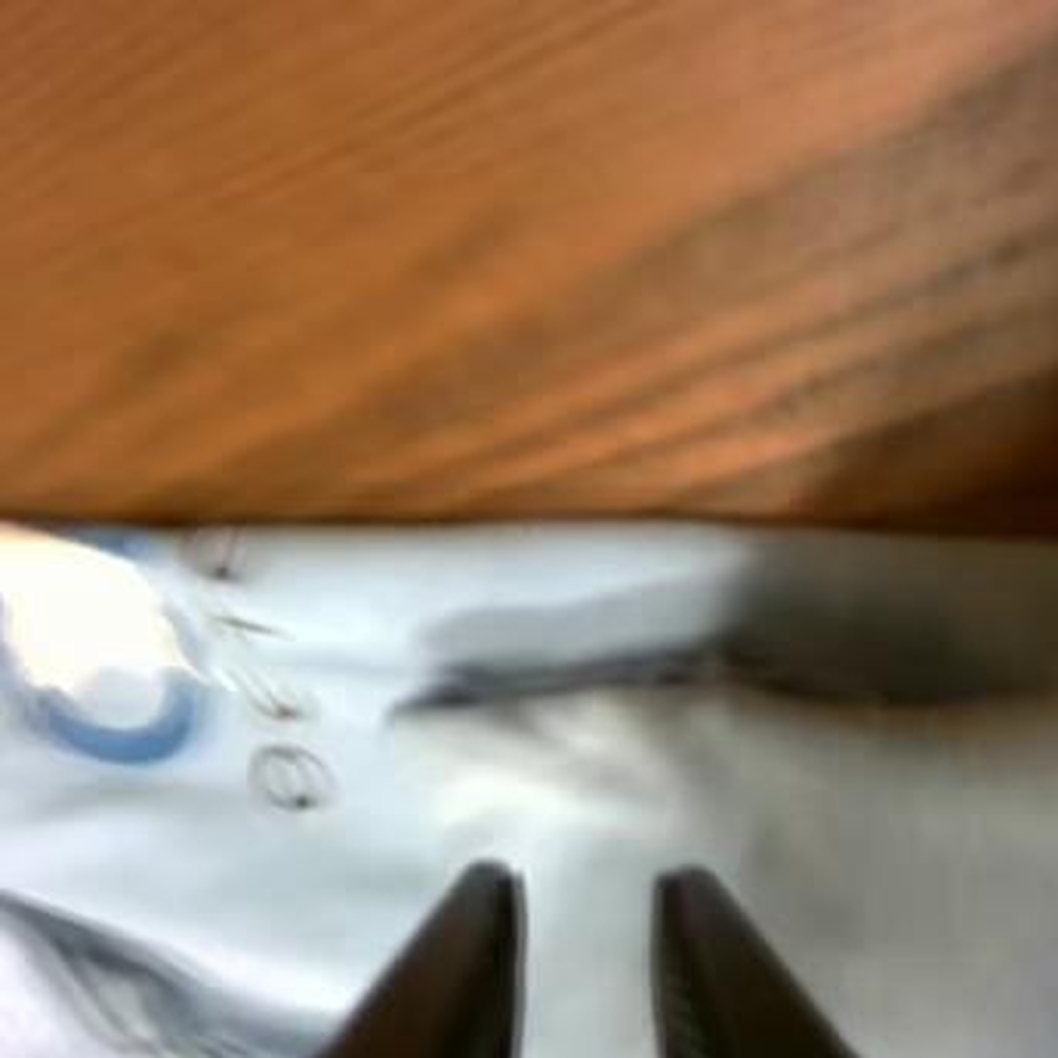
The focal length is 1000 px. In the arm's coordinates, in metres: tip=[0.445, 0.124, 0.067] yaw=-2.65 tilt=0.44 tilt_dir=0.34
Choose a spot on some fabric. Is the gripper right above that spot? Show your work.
Fabric: at (109, 766)
Spot straight below the gripper: (757, 657)
Offset right in the picture: about -0.137 m
Offset up in the picture: about -0.053 m
Picture right, in the arm's axes = (cos(yaw), sin(yaw)) = (cos(-2.65), sin(-2.65)) = (-0.882, -0.472)
Picture up, in the arm's axes = (-sin(yaw), cos(yaw)) = (0.472, -0.882)
Move = offset right * picture right + offset up * picture up = -0.137 * (-0.882, -0.472) + (-0.053) * (0.472, -0.882) = (0.096, 0.111) m
Target = tip + move = (0.445, 0.124) + (0.096, 0.111) = (0.541, 0.235) m
Distance to move = sqrt(0.096^2 + 0.111^2) = 0.147 m
Lined up (within 0.02 m)? 0.147 >= 0.02, so no
